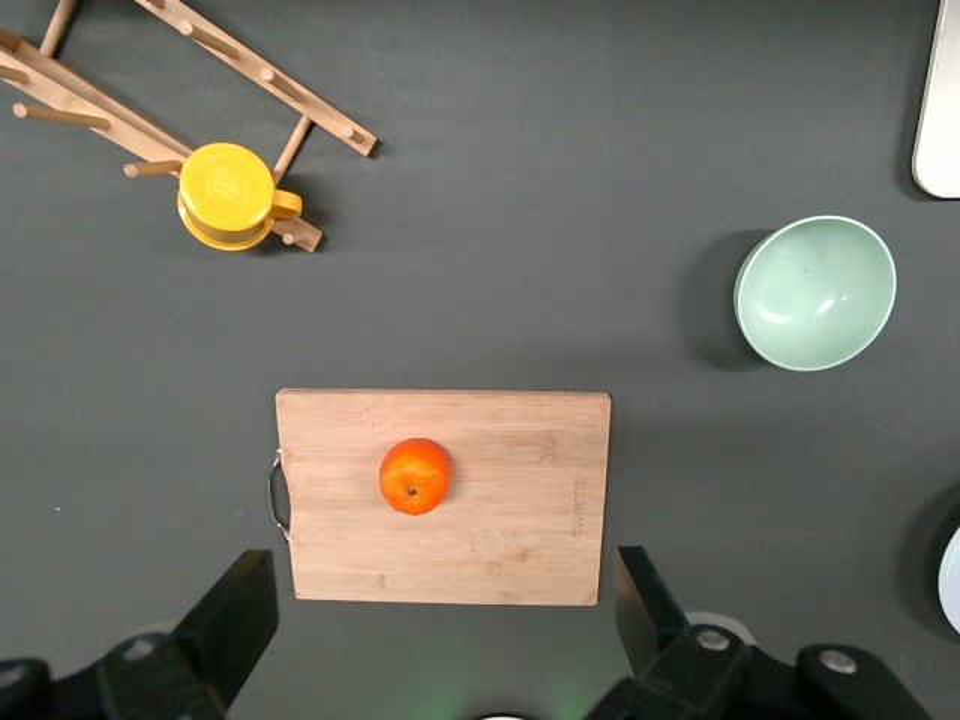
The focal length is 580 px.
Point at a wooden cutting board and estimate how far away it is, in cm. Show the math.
Pixel: (512, 539)
Edges: (290, 494), (603, 499)
Size in the image = sqrt((603 - 290)^2 + (499 - 494)^2) = 313 px
True size ≈ 32.4 cm
Distance from the camera = focal length * true size / size in the image = 580 * 32.4 / 313 = 60.0 cm
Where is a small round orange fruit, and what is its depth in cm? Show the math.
Pixel: (414, 468)
Edges: (415, 438), (415, 513)
Size in the image = 513 - 438 = 75 px
True size ≈ 7.1 cm
Distance from the camera = focal length * true size / size in the image = 580 * 7.1 / 75 = 54.9 cm
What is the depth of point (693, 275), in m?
0.546
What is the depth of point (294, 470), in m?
0.595
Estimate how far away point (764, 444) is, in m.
0.587
